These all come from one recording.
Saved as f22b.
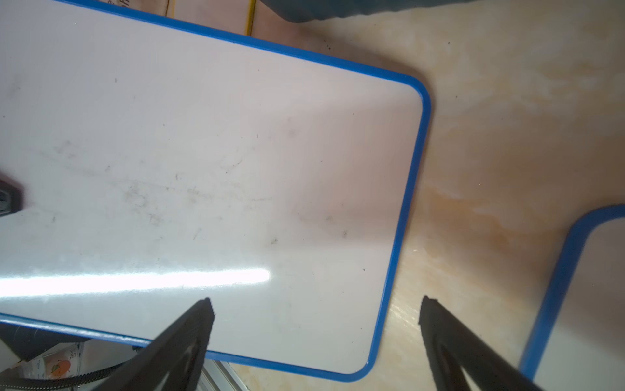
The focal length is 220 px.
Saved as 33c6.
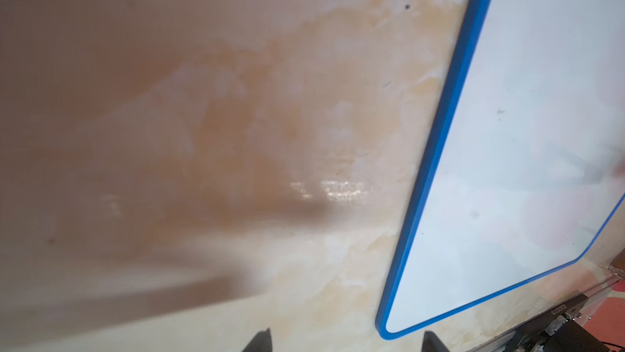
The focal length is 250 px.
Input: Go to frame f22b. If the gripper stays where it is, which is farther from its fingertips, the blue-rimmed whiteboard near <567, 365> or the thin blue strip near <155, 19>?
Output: the thin blue strip
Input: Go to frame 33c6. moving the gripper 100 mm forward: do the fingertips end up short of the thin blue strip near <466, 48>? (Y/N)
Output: N
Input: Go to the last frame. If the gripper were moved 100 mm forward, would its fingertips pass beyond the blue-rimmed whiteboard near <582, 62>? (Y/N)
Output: Y
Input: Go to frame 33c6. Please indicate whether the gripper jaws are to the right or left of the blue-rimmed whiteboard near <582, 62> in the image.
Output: left
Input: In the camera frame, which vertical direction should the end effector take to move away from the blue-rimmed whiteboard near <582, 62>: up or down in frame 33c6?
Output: down
